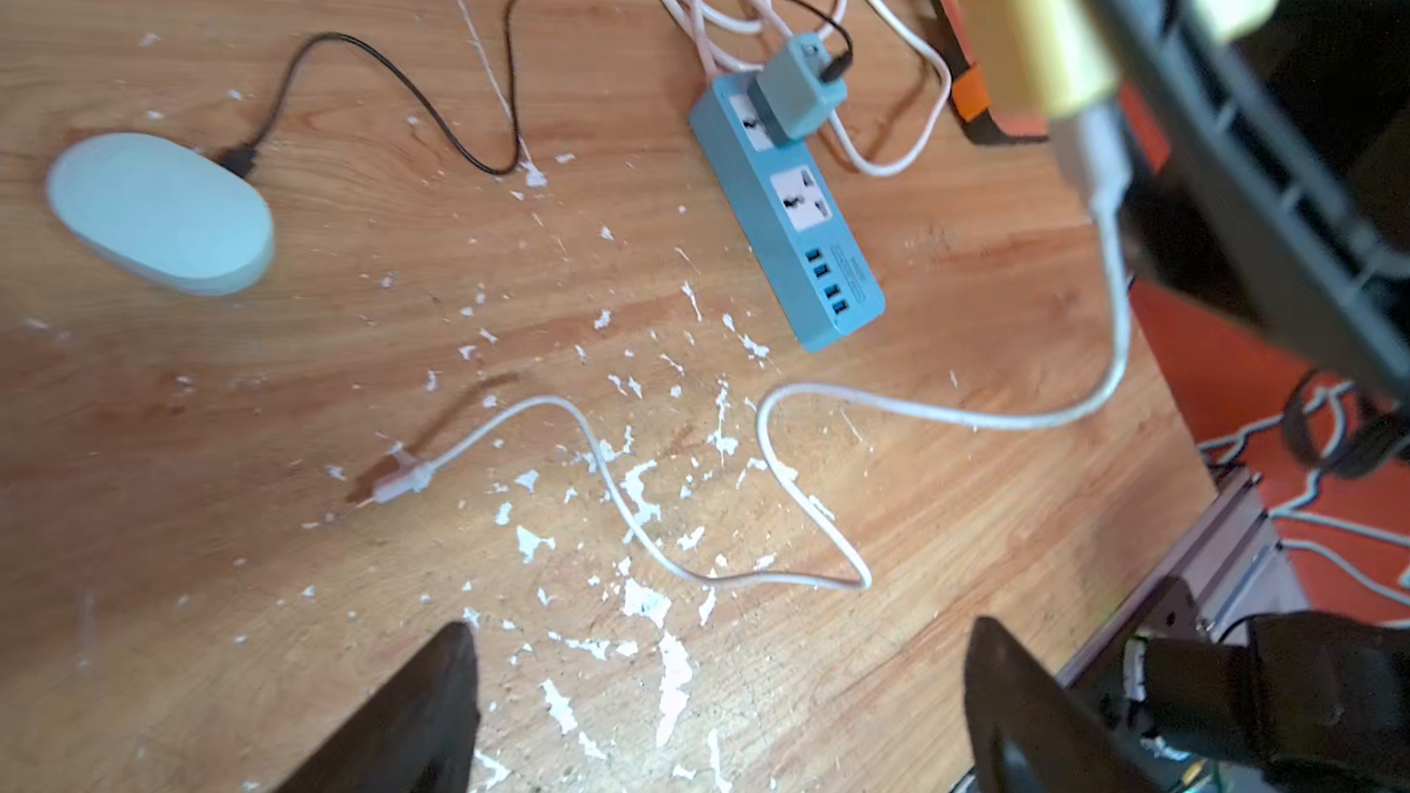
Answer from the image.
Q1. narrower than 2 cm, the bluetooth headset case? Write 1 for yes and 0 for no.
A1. 0

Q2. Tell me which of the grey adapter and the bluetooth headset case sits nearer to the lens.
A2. the bluetooth headset case

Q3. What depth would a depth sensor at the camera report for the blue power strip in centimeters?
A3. 33.7 cm

